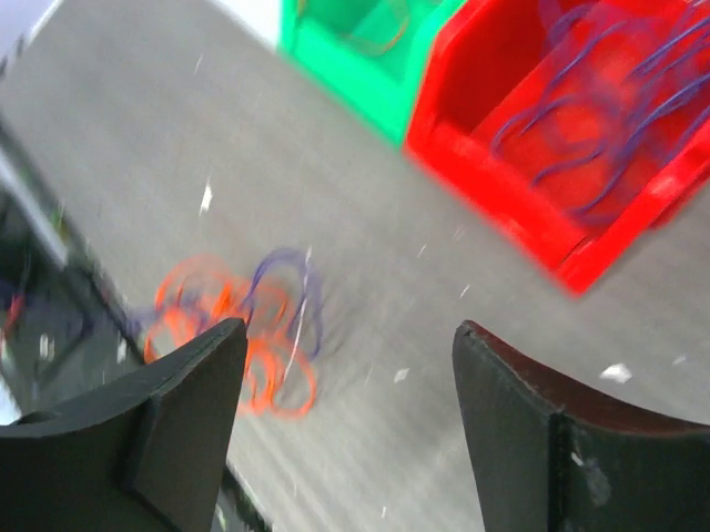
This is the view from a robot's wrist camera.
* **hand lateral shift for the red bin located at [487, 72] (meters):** right by 0.07
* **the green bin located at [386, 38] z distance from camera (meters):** 0.32
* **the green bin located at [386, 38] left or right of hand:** right
